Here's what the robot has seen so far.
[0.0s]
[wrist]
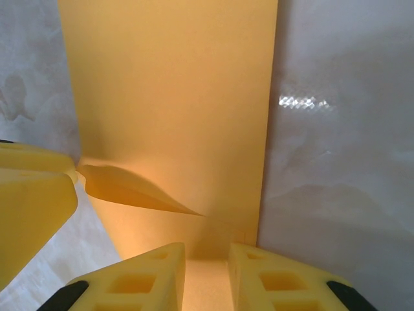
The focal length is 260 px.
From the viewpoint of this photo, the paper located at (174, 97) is 9.0cm away.
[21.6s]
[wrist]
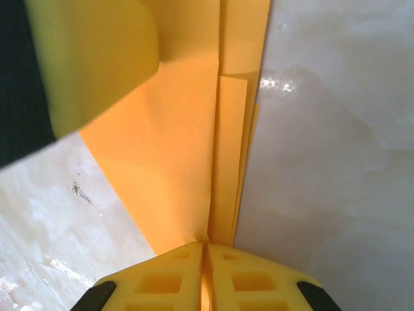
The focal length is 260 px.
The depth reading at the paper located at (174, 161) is 8.4cm.
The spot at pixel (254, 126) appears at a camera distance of 7.1cm.
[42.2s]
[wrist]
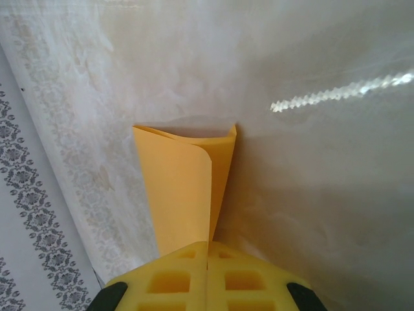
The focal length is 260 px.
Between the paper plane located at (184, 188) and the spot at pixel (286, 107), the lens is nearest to the spot at pixel (286, 107).
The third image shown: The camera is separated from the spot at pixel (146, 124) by 13.8cm.
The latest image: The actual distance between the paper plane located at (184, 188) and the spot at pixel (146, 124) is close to 4.4cm.
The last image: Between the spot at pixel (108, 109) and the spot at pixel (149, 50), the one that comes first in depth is the spot at pixel (149, 50).
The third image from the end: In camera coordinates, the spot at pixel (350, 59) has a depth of 6.2cm.
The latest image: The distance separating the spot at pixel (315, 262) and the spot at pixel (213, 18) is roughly 8.2cm.
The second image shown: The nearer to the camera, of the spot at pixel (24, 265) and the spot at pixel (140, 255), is the spot at pixel (140, 255).
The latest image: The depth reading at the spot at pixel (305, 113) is 6.6cm.
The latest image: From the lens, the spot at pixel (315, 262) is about 7.9cm away.
